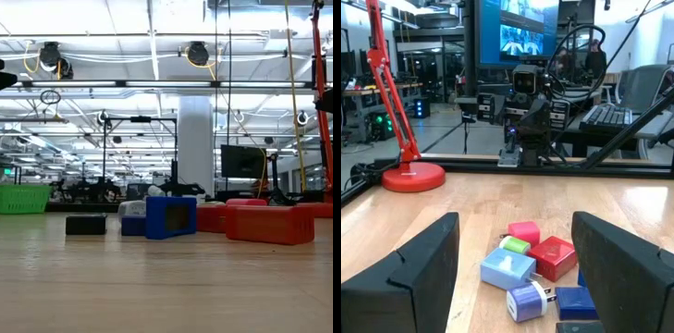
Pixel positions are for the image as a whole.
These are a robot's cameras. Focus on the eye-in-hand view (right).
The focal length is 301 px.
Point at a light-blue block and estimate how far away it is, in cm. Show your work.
Pixel: (507, 268)
Edges: (481, 262), (530, 277)
Apparent size = √((530 - 481)² + (277 - 262)²) = 51 px
True size ≈ 6.2 cm
Distance from the camera = focal length × true size / apparent size = 301 × 6.2 / 51 = 36.6 cm
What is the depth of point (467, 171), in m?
0.782
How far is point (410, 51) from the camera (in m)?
5.331
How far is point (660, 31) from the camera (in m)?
5.074
